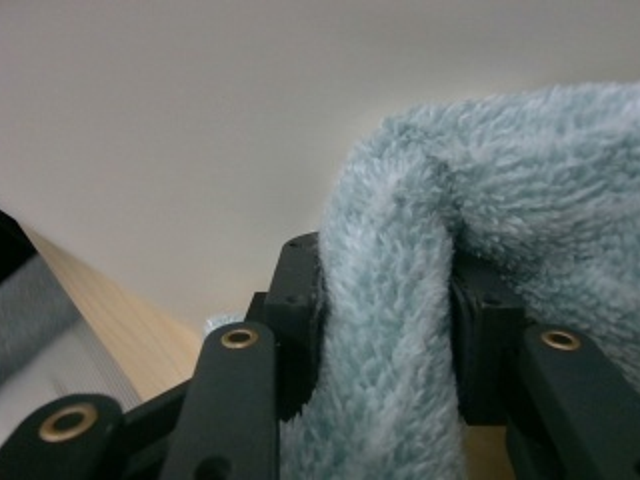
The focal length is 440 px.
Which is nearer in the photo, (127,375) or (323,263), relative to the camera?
(323,263)

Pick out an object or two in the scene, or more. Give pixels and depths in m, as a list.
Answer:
- towel [515,181]: 0.074 m

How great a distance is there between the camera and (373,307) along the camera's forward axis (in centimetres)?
7.5

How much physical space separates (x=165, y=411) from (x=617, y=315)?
0.260 ft

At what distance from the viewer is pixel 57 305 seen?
1269 mm

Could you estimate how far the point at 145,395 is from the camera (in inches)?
7.65

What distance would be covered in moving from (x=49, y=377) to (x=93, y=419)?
27.2 centimetres

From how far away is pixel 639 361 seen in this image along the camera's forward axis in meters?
0.078

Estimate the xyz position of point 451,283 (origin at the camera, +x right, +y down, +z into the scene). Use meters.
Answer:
(0.025, 0.008, 0.081)

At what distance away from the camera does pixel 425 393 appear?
0.072 metres

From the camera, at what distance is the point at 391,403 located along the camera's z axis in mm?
71

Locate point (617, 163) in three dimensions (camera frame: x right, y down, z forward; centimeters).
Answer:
(4.9, -1.3, 7.0)

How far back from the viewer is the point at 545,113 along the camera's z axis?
0.074 meters

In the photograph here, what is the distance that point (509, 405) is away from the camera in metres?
0.070

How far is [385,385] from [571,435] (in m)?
0.029

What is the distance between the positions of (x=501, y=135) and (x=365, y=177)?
2.5cm

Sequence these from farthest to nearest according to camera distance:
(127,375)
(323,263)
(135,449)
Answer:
(127,375) → (323,263) → (135,449)
